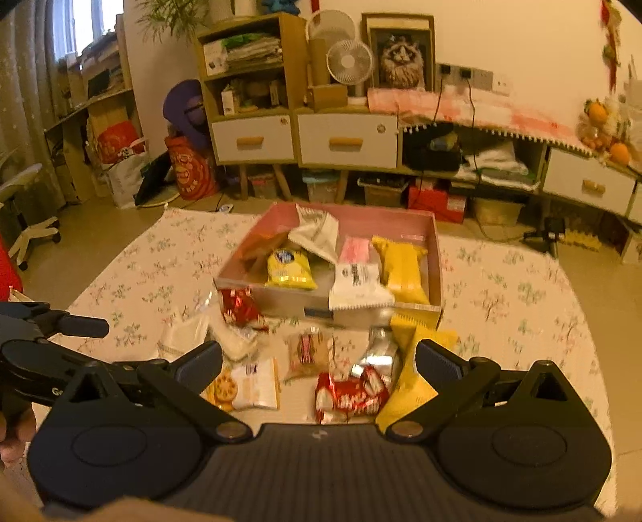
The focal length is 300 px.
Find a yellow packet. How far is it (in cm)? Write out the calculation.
Location: (288, 267)
Opposite edges: (267, 266), (310, 270)
Size in the image = √((310 − 267)² + (270 − 266)²) = 43 px
Real size ≈ 5.2 cm
Distance = focal length × real size ÷ size in the image = 300 × 5.2 ÷ 43 = 36.3 cm
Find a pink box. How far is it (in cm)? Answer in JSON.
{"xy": [415, 227], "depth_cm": 43.5}
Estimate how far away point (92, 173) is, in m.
1.494
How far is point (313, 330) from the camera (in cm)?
32.1
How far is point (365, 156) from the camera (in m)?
1.020
